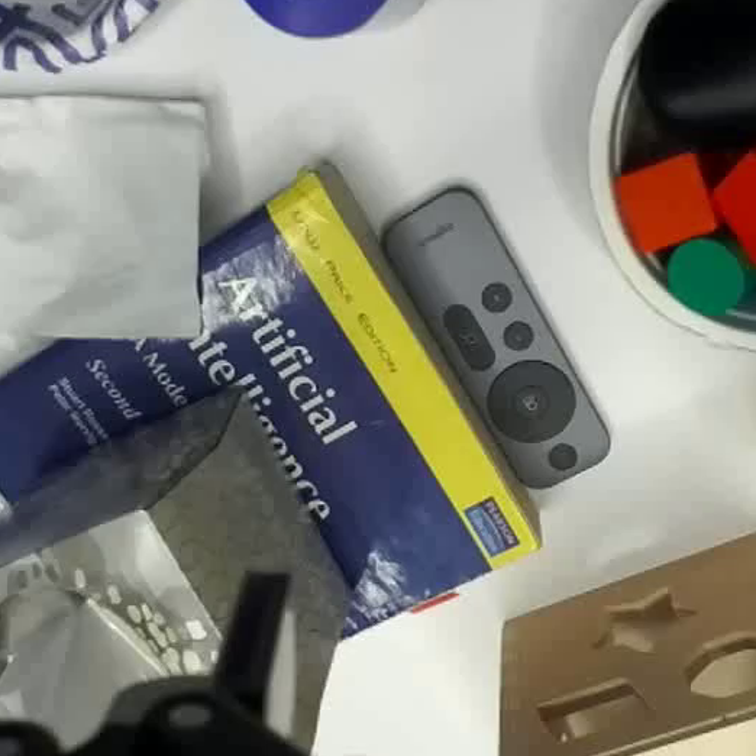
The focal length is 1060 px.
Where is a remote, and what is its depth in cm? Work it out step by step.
Location: (498, 338)
Edges: (420, 204), (575, 476)
Span in the image = sqrt((575 - 420)^2 + (476 - 204)^2) = 313 px
True span ≈ 14.0 cm
Depth = focal length * true span / span in the image = 1060 * 14.0 / 313 = 47.4 cm
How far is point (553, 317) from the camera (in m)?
0.466
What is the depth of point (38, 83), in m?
0.447
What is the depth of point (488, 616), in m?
0.532
